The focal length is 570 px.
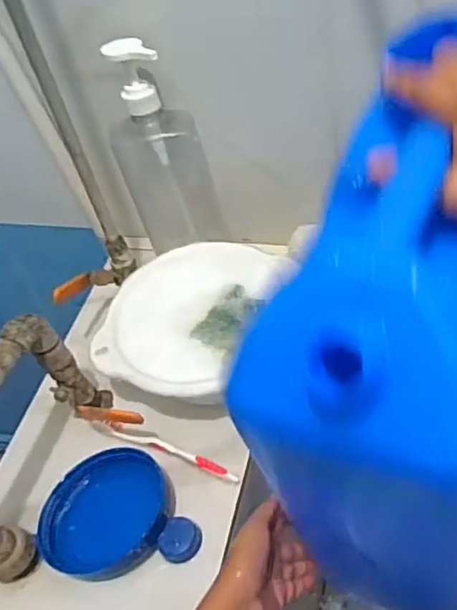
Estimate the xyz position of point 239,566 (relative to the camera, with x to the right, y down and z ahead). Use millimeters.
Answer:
(14, 219, 474)

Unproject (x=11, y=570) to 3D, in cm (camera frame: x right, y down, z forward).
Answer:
(-18.5, 24.2, 56.1)

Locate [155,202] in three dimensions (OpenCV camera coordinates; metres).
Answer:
(-0.075, -0.118, 0.727)

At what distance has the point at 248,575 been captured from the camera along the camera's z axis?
47.4 centimetres

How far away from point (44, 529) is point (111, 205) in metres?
0.41

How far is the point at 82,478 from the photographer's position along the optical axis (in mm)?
616

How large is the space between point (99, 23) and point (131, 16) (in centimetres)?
3.7

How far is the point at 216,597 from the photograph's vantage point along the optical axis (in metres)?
0.46

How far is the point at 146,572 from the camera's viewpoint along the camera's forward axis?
60.6cm

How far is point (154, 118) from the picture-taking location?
2.129 ft

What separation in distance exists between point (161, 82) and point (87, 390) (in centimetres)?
33.8

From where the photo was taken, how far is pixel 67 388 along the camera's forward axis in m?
0.64

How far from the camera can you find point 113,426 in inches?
26.11

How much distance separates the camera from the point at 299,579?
54.9 cm

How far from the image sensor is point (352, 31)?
21.37 inches
